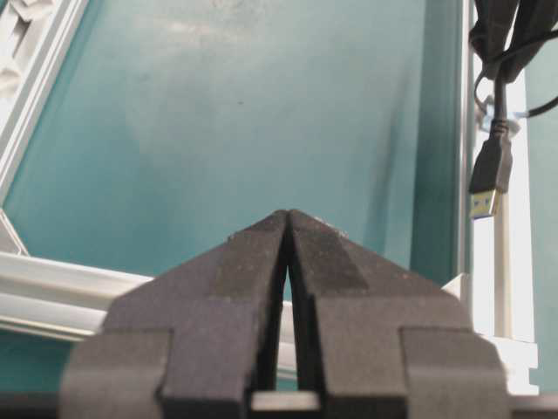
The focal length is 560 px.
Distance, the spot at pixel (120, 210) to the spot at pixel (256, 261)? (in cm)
21.0 centimeters.
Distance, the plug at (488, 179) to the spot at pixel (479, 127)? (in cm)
5.7 centimeters.
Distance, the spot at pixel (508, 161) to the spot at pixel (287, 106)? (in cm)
13.2 centimeters.
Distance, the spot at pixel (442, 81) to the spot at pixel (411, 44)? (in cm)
3.3 centimeters.
